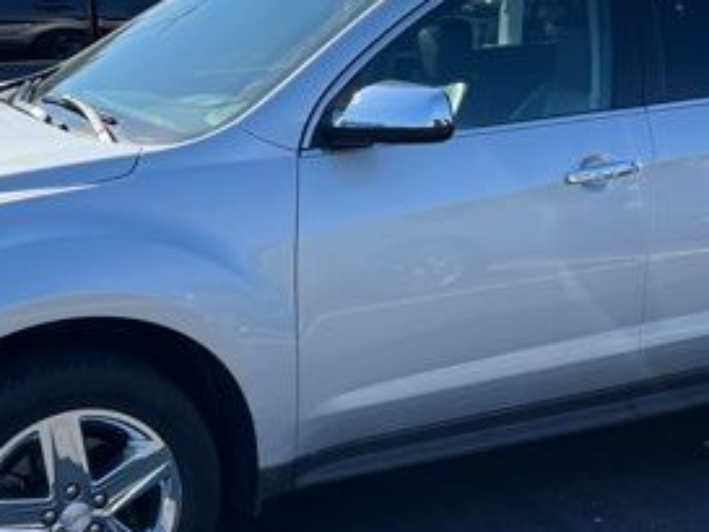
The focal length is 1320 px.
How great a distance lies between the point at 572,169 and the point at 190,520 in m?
1.43

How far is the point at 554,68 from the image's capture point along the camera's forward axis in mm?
3872

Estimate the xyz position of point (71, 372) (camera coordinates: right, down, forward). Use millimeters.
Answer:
(-669, 251, 3114)

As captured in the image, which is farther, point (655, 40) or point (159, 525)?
point (655, 40)

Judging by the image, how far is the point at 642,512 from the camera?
422cm

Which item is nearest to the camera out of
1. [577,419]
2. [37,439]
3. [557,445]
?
[37,439]

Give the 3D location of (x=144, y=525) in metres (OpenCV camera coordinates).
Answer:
(-0.54, 0.66, 3.38)

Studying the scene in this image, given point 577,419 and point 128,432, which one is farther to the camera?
point 577,419

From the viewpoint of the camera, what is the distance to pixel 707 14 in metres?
4.12

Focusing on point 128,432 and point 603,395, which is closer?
point 128,432

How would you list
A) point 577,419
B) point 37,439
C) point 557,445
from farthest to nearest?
point 557,445, point 577,419, point 37,439

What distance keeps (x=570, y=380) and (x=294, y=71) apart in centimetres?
124

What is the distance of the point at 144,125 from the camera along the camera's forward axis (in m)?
3.56

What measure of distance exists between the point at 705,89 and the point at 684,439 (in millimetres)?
1401

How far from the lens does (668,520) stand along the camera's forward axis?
4171mm

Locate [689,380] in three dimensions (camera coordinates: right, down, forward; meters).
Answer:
(1.04, 0.36, 4.17)

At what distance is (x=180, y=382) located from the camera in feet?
11.2

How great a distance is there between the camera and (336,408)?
3511 mm

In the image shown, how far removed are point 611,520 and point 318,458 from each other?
43.9 inches

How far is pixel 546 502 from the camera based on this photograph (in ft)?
14.0

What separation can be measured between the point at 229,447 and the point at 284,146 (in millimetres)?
811

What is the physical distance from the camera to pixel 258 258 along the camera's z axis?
329 centimetres

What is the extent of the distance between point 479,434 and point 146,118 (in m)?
1.29
